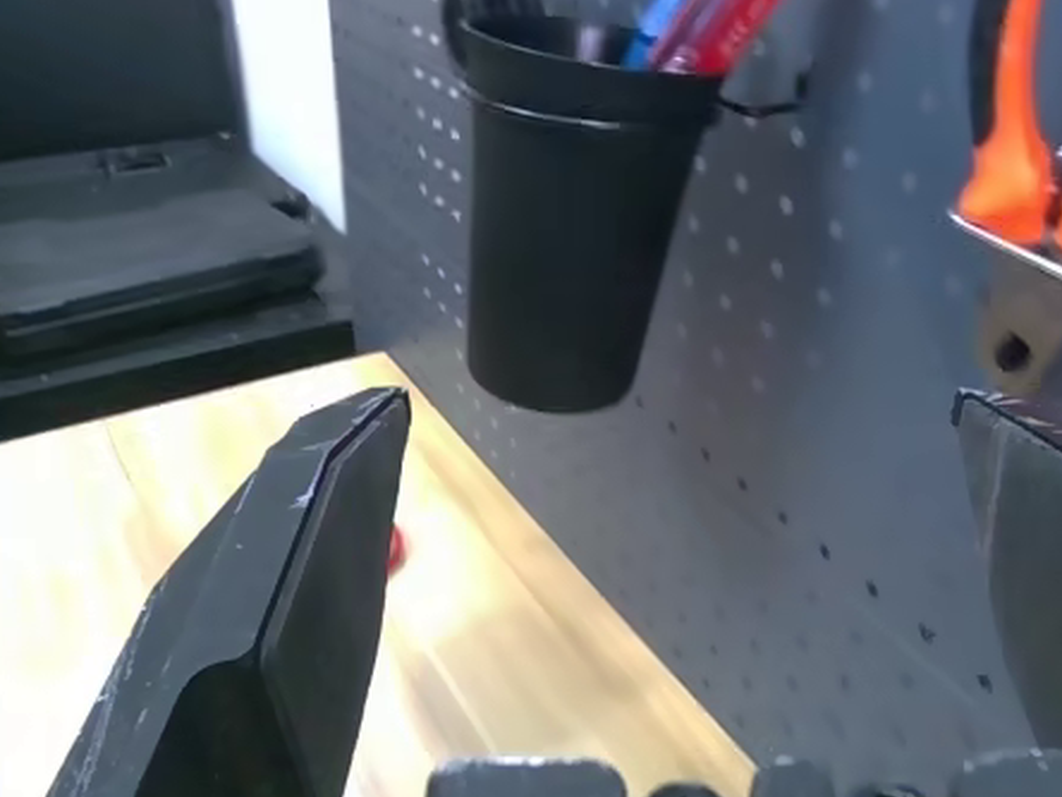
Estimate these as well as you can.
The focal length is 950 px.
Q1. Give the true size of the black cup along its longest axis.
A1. 136 mm.

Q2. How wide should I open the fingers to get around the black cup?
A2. 65 mm.

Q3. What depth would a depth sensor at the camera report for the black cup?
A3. 274 mm.

